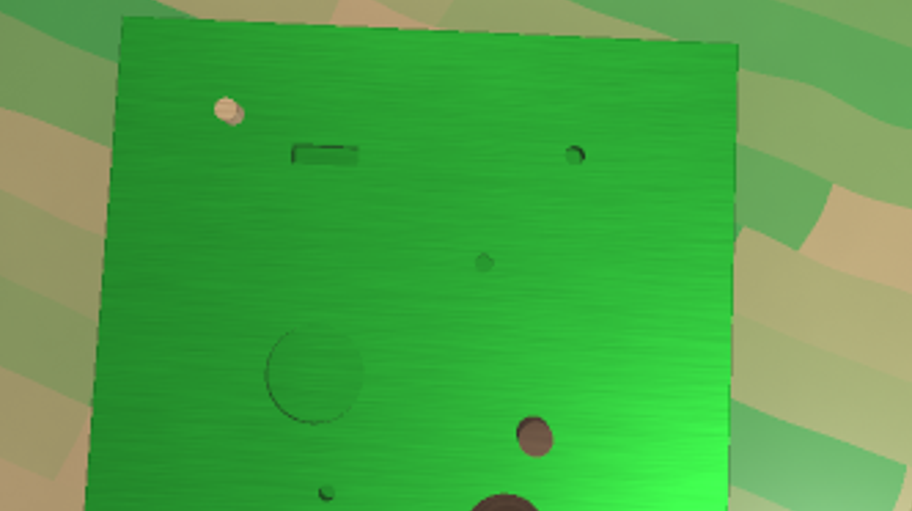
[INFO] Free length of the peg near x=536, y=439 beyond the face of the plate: 14 millimetres
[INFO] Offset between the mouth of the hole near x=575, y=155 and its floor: 10 millimetres
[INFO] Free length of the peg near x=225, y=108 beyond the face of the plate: 10 millimetres
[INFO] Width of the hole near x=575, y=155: 6 millimetres
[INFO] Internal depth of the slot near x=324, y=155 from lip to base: 6 millimetres
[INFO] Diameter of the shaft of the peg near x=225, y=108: 7 millimetres
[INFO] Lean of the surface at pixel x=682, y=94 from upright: 90 degrees
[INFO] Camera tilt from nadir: 2 degrees
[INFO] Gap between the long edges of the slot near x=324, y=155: 6 millimetres
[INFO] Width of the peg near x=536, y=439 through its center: 10 millimetres
